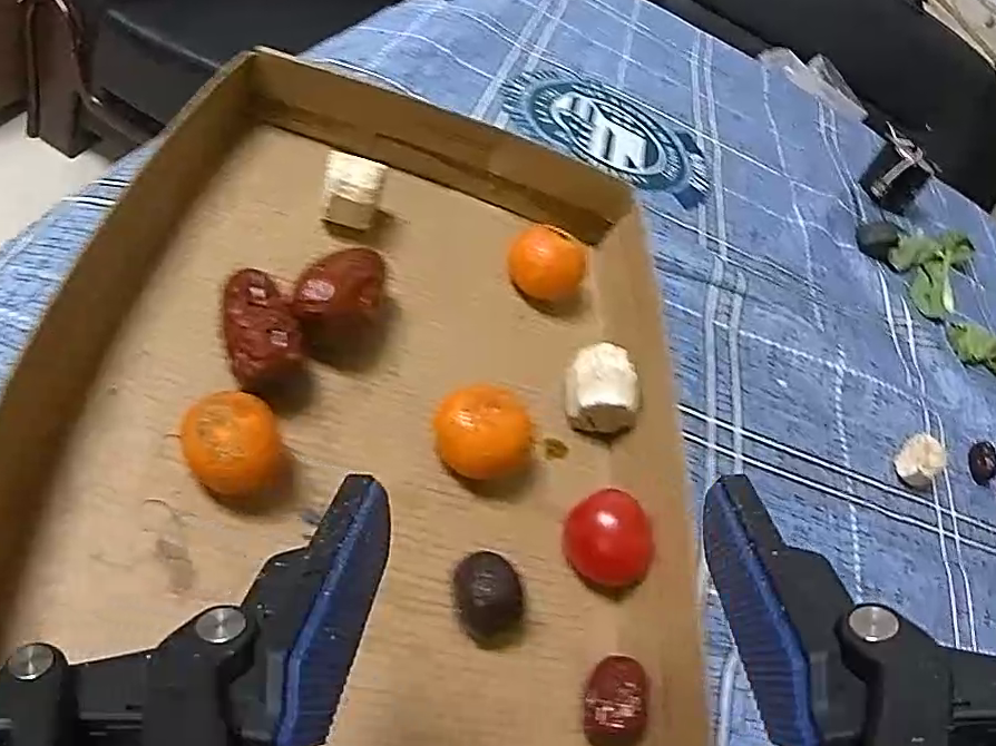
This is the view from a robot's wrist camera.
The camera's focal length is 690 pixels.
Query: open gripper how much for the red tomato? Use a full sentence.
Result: In reality, the red tomato is 1.1 inches wide.
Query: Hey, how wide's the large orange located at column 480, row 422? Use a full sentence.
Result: Edge to edge, the large orange located at column 480, row 422 spans 1.3 inches.
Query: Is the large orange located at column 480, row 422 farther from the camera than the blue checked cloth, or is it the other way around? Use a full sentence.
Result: Of the pair the large orange located at column 480, row 422 and the blue checked cloth, the one farther out is the blue checked cloth.
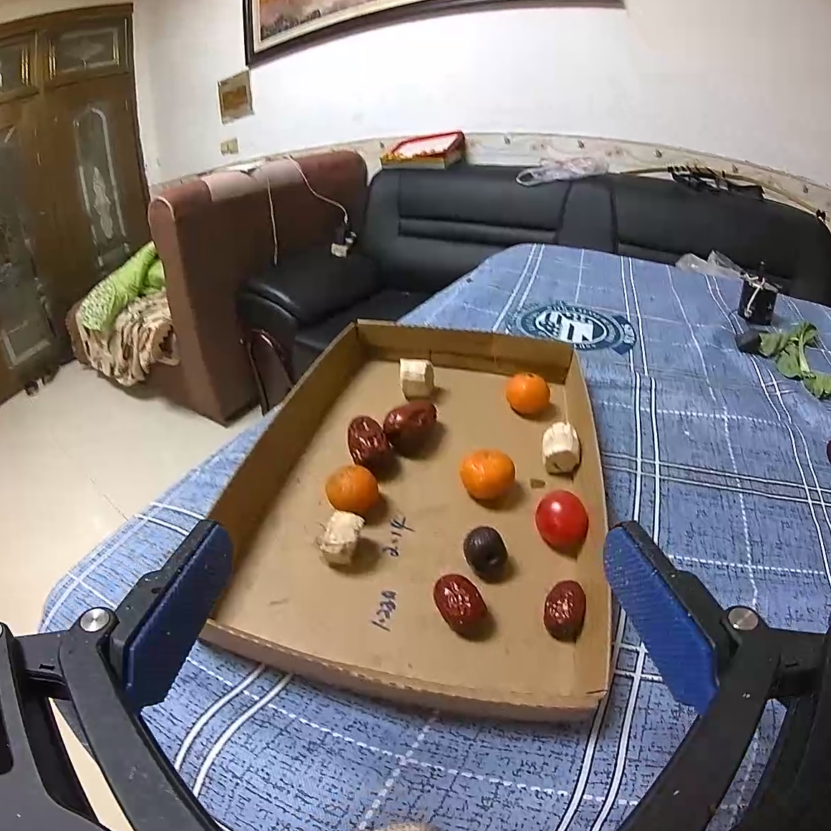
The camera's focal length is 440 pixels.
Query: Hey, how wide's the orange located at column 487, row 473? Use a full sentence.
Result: Edge to edge, the orange located at column 487, row 473 spans 1.3 inches.
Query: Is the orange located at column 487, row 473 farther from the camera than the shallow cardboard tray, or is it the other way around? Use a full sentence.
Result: Of the pair the orange located at column 487, row 473 and the shallow cardboard tray, the one farther out is the orange.
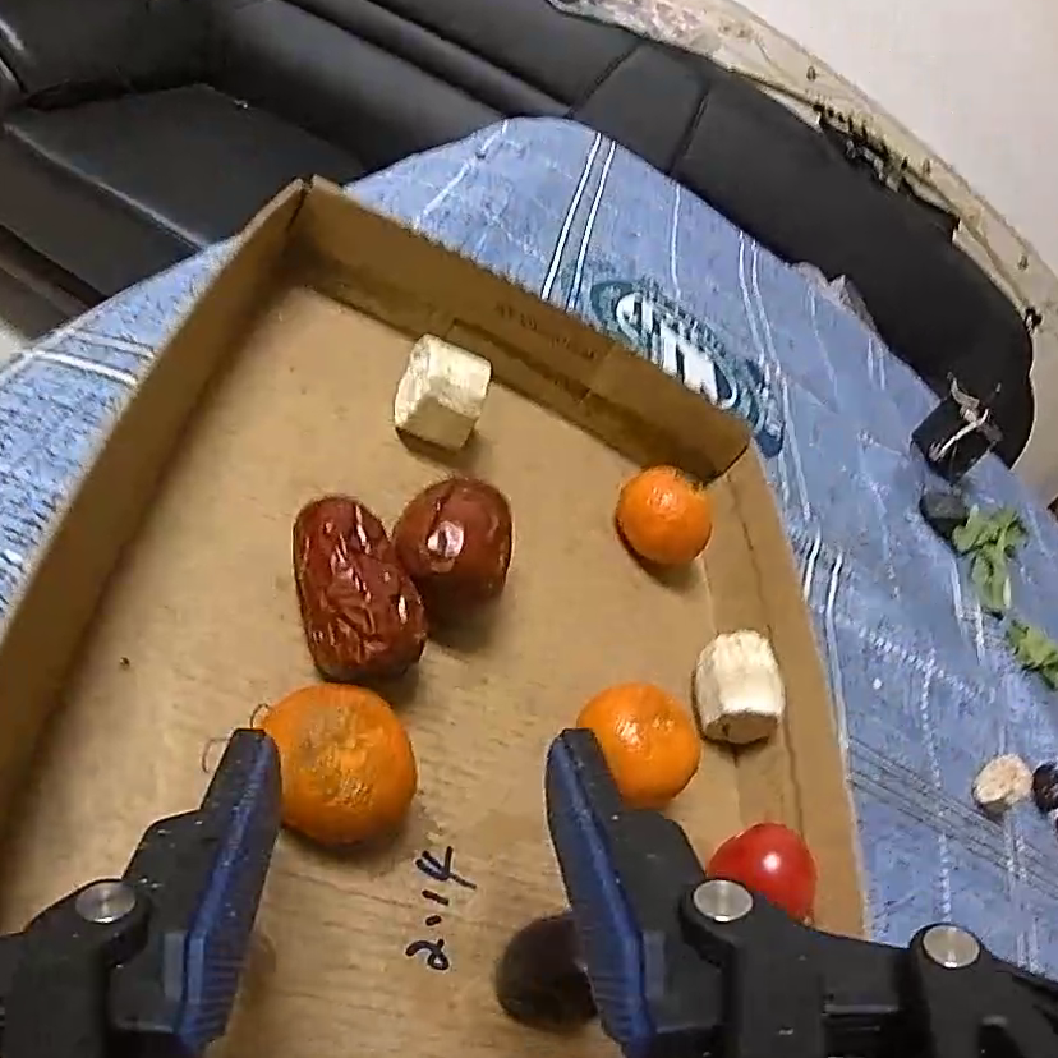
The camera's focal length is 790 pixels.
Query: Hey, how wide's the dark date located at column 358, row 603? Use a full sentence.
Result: Edge to edge, the dark date located at column 358, row 603 spans 1.0 inches.
